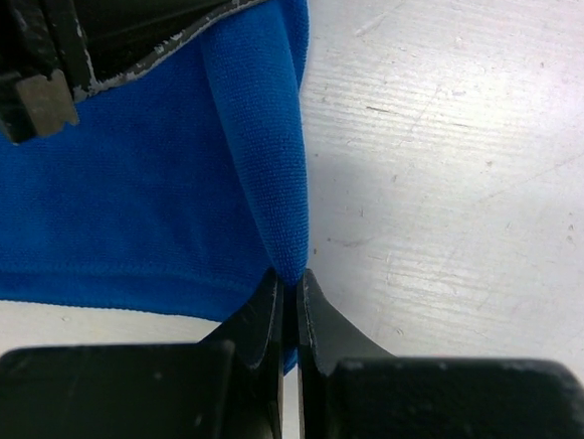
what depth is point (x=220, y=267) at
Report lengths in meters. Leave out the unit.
0.174
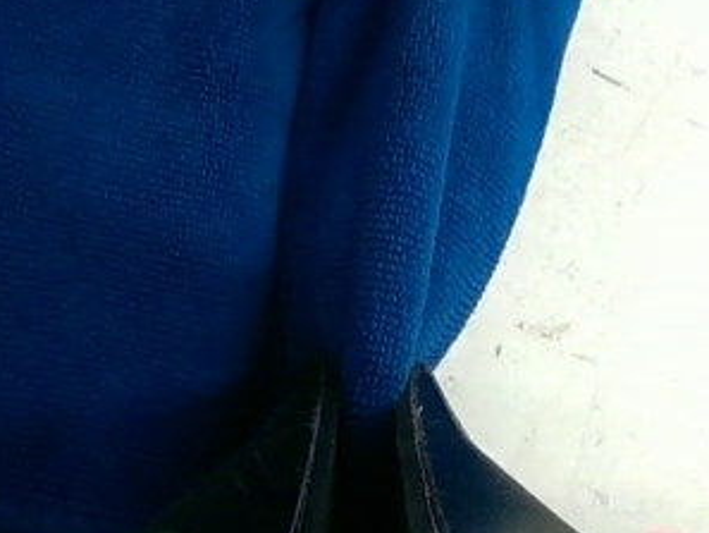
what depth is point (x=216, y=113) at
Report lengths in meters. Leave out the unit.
0.153
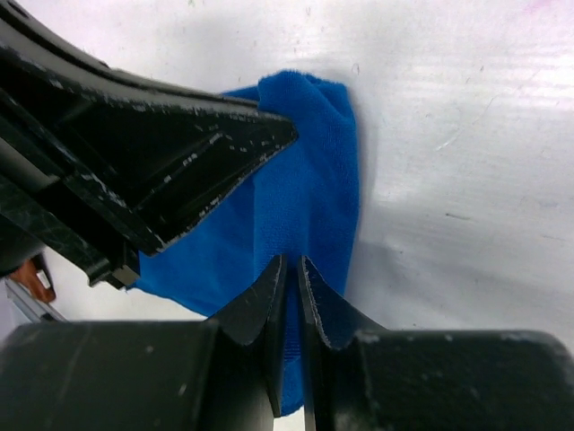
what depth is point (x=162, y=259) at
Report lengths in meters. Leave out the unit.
0.276
